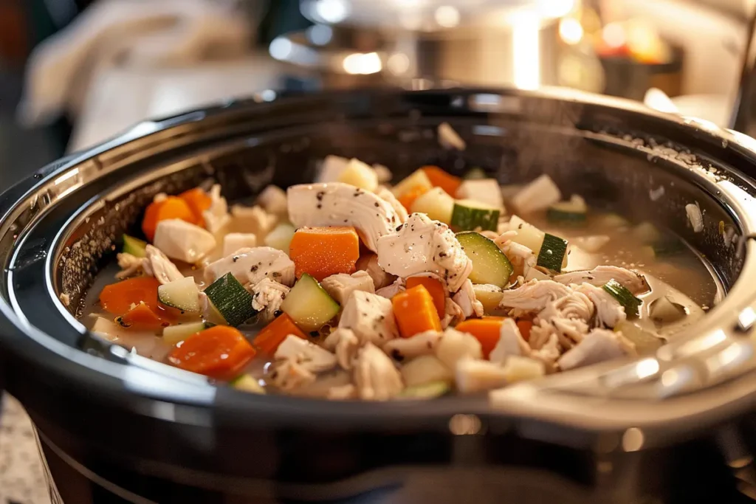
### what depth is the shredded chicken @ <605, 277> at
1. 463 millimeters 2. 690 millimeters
1

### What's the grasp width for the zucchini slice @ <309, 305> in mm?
19 millimeters

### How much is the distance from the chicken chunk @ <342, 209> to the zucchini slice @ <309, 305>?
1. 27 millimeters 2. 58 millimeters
2

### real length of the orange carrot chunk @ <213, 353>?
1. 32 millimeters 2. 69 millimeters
1

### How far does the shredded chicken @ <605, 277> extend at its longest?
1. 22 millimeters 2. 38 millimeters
2

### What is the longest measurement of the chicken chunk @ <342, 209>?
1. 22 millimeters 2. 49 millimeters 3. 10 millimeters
2

